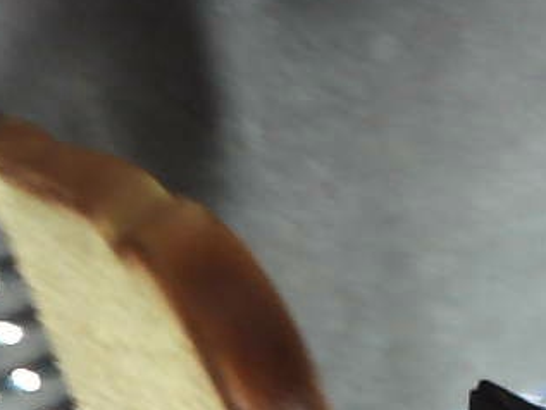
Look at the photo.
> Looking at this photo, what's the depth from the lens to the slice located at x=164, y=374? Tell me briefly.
Looks like 0.155 m.
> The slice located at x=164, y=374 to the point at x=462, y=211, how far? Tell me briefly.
roughly 0.186 m
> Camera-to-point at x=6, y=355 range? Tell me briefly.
Roughly 0.257 m.
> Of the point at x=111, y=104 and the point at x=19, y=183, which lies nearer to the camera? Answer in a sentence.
The point at x=19, y=183 is in front.
